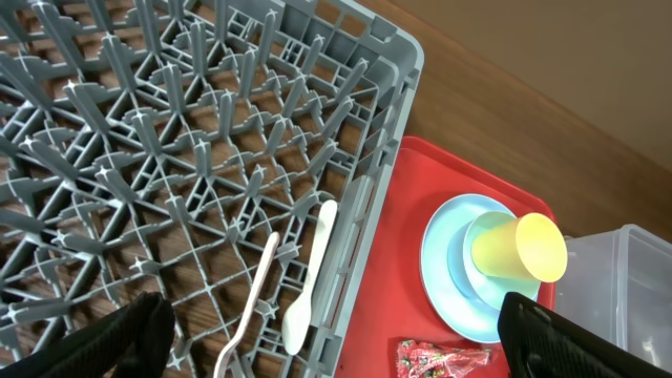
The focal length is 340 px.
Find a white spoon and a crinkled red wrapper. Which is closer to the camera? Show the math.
White spoon: at (297, 315), depth ≈ 32.8 cm
Crinkled red wrapper: at (425, 360), depth ≈ 38.5 cm
Comparison: 32.8 < 38.5
Closer: white spoon
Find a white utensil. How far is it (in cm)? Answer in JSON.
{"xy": [274, 239], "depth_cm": 33.4}
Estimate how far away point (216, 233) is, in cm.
34.2
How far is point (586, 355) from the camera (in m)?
0.062
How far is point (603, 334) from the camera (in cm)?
39.3
